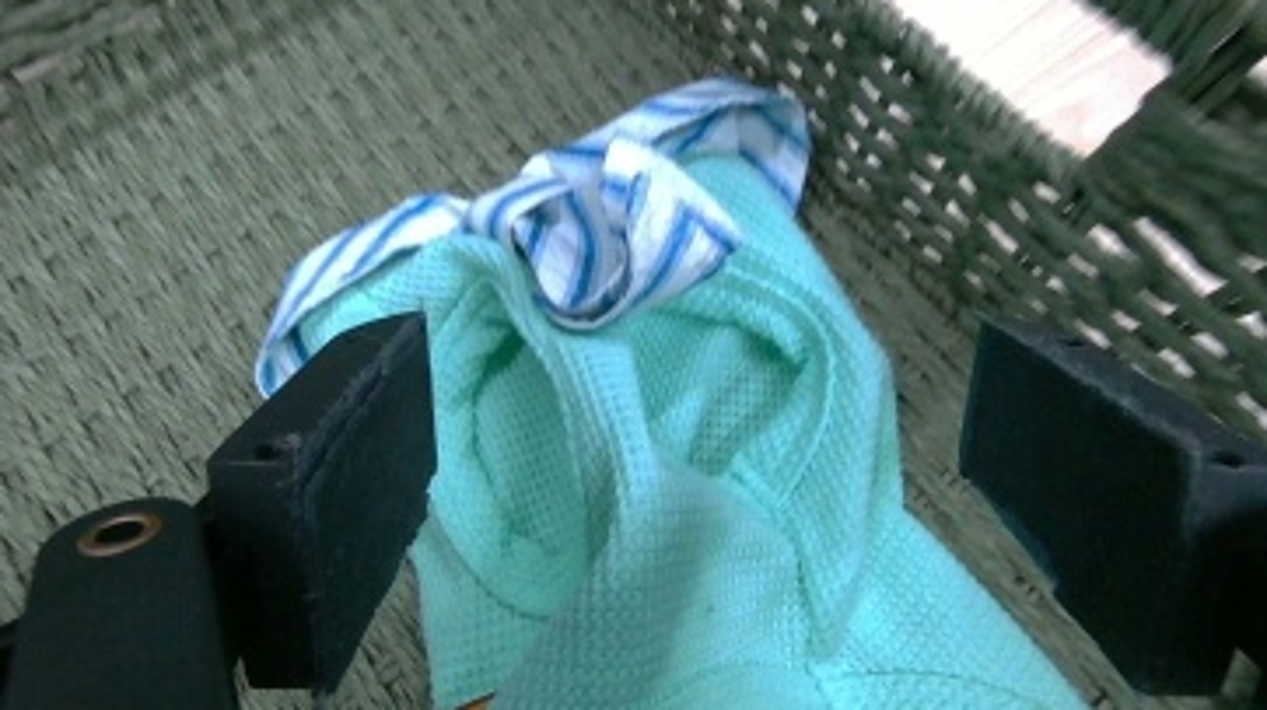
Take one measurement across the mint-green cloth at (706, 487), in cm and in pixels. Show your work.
Physical size ~ 11.8 cm
Edge pixels: (426, 623), (895, 396)
Size in pixels = sqrt((895 - 426)**2 + (623 - 396)**2) = 521 px
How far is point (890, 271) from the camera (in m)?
0.206
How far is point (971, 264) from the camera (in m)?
0.183
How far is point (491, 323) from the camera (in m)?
0.185
